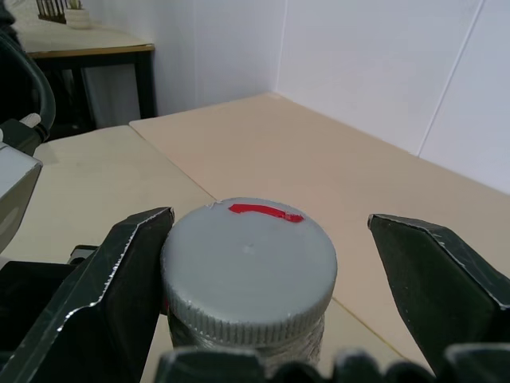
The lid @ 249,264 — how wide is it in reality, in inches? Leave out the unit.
1.7
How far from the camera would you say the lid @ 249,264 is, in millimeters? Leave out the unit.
77
